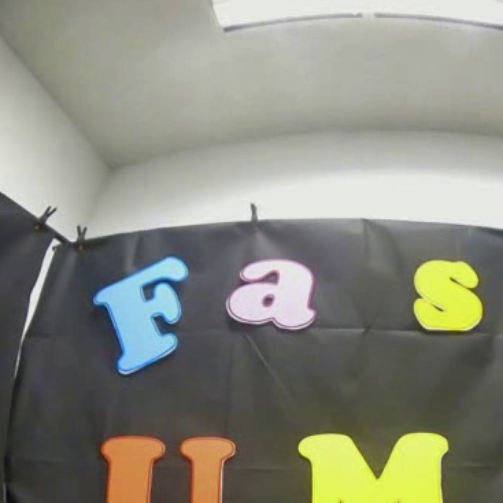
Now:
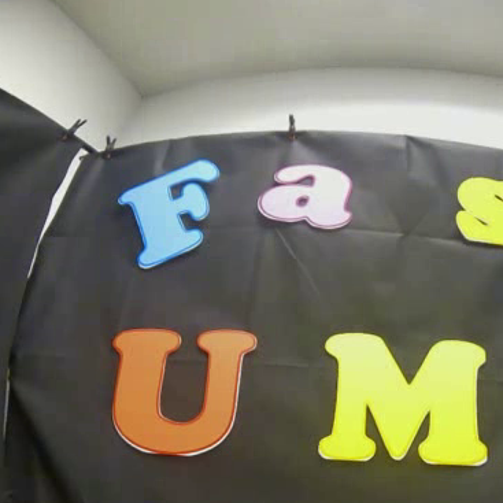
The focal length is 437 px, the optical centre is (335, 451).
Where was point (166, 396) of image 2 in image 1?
[155, 501]
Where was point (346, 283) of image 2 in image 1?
[313, 383]
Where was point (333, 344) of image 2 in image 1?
[305, 446]
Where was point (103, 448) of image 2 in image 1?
out of view
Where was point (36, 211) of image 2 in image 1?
[15, 309]
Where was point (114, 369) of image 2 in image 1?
[104, 475]
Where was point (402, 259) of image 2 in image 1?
[364, 355]
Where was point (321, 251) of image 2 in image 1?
[288, 352]
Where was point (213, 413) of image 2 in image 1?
out of view
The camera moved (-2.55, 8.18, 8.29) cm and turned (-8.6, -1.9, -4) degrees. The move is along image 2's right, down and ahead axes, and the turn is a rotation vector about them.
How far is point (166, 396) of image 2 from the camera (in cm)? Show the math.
Same point in image 1: (155, 501)
Lens distortion: too large to triangulate
Depth ≈ 83.6 cm
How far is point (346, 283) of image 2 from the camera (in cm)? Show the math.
Same point in image 1: (313, 383)
Lens distortion: too large to triangulate
Depth ≈ 87.2 cm
